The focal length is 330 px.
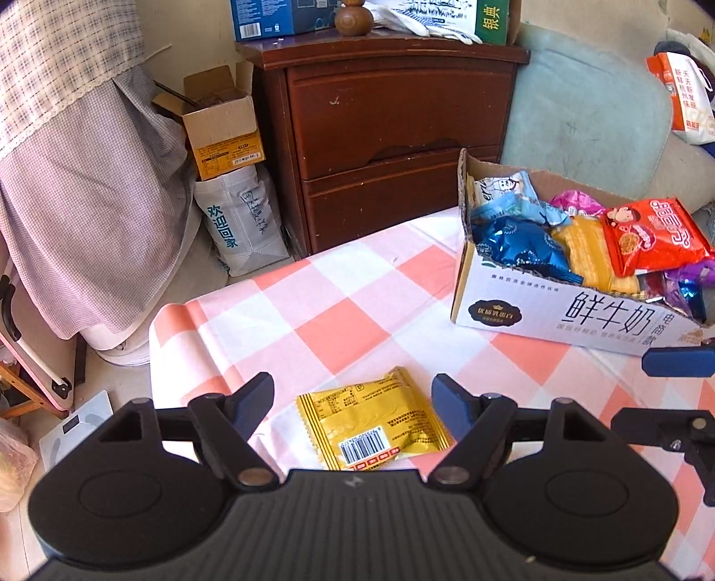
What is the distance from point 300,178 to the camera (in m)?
0.504

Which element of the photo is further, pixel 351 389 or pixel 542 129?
pixel 542 129

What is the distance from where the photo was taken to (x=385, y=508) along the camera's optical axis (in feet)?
0.161

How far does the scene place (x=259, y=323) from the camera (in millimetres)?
269

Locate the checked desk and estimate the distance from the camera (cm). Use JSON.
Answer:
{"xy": [340, 331], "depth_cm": 26.1}

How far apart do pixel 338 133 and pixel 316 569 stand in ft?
1.681

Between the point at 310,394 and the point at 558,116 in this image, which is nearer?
the point at 310,394

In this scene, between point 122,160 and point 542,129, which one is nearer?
point 122,160

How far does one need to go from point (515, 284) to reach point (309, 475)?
0.198 m

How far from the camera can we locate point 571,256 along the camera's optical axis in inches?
9.02

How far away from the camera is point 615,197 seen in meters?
0.294

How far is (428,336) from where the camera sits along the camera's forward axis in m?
0.253

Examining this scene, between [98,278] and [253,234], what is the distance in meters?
0.335

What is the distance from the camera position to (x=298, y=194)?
0.523 metres

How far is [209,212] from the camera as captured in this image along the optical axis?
0.596 m

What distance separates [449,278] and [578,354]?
13.7 cm

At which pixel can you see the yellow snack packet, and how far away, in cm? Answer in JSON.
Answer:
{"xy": [373, 425], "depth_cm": 19.4}

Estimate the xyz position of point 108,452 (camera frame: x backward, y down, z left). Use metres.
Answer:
(-0.055, 0.035, 0.056)

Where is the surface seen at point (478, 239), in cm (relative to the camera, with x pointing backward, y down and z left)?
(-24.5, -4.8, -9.8)
